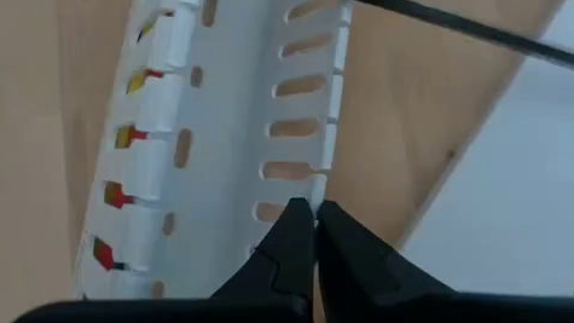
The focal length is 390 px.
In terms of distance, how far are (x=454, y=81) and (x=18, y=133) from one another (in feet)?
0.59

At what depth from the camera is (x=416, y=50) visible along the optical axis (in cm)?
15.3

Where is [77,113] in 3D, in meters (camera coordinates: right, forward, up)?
(-0.087, 0.159, 0.020)

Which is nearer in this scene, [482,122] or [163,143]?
[163,143]

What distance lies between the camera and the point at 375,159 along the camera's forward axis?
149 millimetres

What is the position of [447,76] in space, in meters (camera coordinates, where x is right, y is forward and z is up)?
(0.062, 0.151, 0.033)

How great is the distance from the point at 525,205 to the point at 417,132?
0.04 meters

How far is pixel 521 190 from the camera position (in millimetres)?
143

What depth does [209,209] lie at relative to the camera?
14.9 centimetres

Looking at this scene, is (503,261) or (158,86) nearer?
(158,86)

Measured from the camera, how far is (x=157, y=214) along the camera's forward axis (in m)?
0.10

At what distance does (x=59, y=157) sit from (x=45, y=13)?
6.5 centimetres

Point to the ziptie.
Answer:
(427, 12)

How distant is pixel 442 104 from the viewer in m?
0.15

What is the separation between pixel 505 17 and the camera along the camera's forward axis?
153 millimetres

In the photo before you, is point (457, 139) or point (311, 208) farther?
point (457, 139)

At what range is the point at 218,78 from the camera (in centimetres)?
15.3
